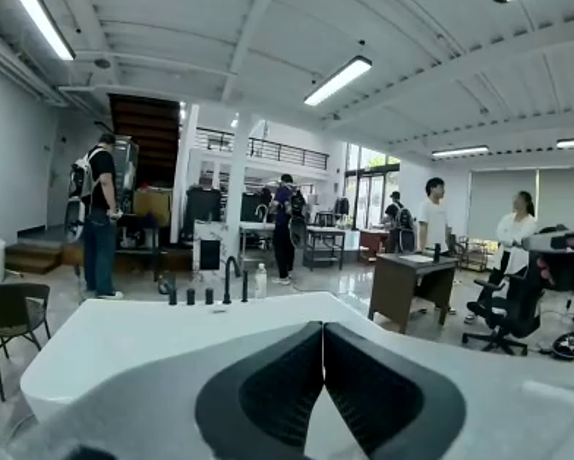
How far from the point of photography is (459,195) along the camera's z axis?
4.712 meters

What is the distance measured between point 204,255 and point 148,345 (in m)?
2.154

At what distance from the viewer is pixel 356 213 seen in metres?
5.788

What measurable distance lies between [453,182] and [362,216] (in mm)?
2683

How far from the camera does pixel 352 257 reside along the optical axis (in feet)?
15.325

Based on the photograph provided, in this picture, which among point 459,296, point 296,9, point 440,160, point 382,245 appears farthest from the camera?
point 440,160

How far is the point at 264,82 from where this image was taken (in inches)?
109.29

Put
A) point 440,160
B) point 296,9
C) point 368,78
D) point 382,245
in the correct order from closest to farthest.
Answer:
point 296,9 < point 368,78 < point 382,245 < point 440,160

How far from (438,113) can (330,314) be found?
3491 millimetres

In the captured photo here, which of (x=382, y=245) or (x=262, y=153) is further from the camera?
(x=262, y=153)

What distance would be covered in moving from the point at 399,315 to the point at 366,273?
91.72 inches

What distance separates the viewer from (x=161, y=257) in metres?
3.139

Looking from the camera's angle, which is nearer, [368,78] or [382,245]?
[368,78]

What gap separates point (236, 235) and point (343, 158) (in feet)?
12.146

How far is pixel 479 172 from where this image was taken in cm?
434.4

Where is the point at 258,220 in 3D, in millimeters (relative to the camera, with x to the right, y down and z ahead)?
(-488, -161, 3781)

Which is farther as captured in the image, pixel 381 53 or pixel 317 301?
pixel 381 53

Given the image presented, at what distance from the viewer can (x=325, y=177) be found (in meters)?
5.974

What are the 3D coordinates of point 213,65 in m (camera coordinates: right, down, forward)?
(-1.014, -2.080, 2.388)

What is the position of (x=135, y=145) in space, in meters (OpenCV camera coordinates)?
(-2.531, -1.326, 3.208)

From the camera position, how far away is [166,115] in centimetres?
338.0

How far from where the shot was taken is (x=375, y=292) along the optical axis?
1.990 metres

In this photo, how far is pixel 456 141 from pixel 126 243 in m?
5.686
